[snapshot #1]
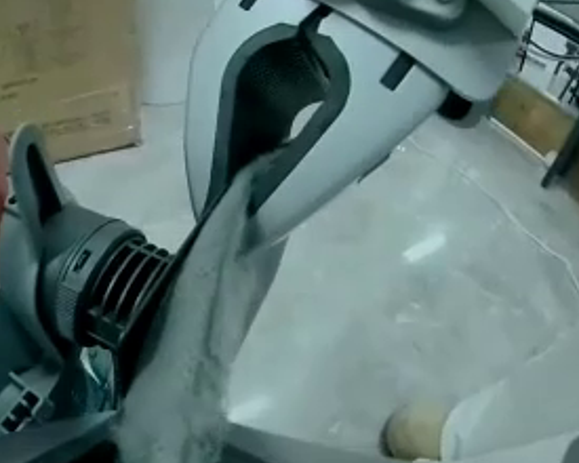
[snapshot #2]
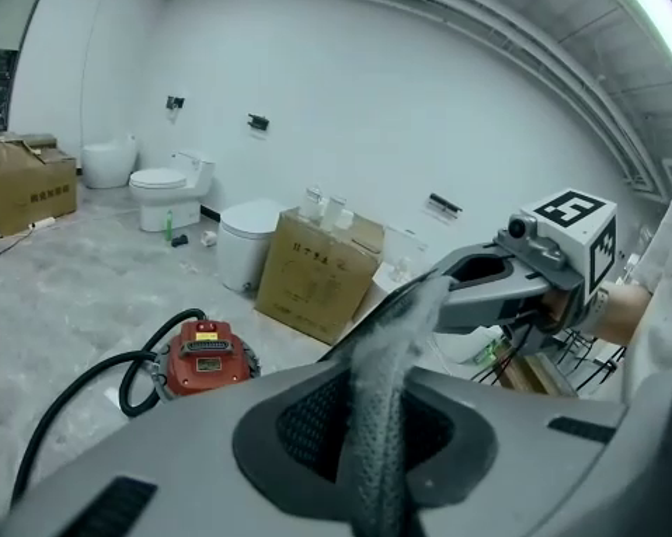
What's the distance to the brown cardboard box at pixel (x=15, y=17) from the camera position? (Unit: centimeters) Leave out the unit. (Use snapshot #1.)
43.3
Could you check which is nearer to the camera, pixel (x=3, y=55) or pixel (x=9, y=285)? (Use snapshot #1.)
pixel (x=9, y=285)
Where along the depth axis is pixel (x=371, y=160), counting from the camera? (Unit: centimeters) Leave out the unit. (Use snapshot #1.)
12.0
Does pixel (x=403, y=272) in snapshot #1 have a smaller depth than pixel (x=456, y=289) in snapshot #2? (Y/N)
N
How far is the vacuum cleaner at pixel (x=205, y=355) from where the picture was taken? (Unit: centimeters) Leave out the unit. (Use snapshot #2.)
50.7
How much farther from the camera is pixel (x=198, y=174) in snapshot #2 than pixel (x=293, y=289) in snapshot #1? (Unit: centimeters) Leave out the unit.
95.9
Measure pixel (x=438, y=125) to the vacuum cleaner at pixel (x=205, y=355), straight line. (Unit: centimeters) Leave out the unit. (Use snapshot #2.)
200.0
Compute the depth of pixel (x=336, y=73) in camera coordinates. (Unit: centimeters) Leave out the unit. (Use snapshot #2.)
134.7
